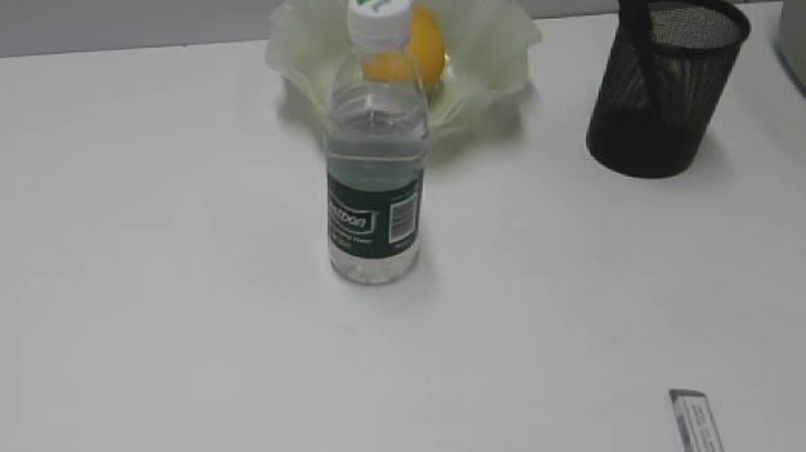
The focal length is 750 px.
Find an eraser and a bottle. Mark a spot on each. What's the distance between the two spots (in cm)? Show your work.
Eraser: pixel (703, 437), depth ≈ 39.3 cm
Bottle: pixel (373, 182), depth ≈ 42.1 cm
Difference in the image plane ≈ 21.7 cm
Depth difference = 42.1 − 39.3 = 2.8 cm
Straight-line distance = √(difference in the image plane² + depth difference²) = √(21.7² + 2.8²) = 21.9 cm
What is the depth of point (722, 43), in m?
0.517
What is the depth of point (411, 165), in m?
0.420
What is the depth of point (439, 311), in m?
0.467
